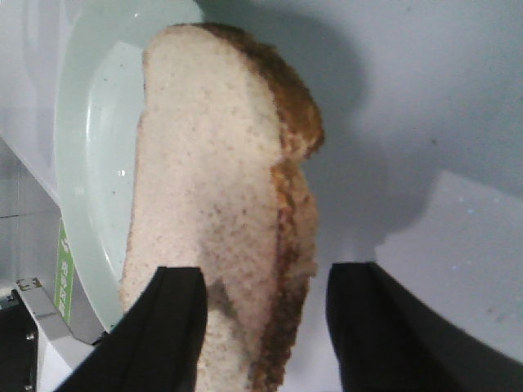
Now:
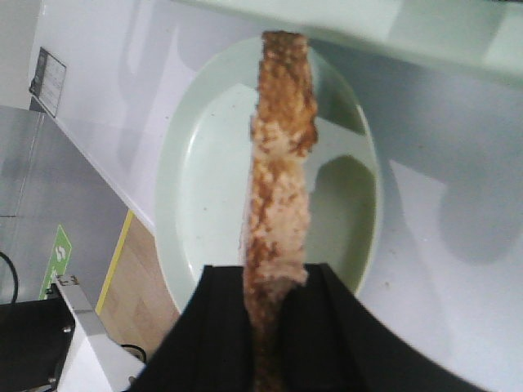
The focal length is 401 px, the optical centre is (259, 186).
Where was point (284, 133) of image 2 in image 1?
moved
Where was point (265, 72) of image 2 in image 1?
moved
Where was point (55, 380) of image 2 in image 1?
[32, 387]
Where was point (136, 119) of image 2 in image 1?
[46, 98]
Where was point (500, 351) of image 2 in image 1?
hidden
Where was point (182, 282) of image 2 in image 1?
[101, 278]
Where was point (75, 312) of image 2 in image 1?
[37, 317]
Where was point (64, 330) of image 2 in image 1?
[27, 337]
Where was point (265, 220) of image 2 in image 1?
moved
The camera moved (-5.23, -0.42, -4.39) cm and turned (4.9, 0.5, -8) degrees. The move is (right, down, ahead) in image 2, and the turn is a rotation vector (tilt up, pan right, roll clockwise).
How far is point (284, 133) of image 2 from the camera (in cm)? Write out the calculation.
Match in image 1: it moved, so can't triangulate
Depth ≈ 9.4 cm
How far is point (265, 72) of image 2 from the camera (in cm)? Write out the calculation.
Match in image 1: it moved, so can't triangulate
Depth ≈ 10.0 cm
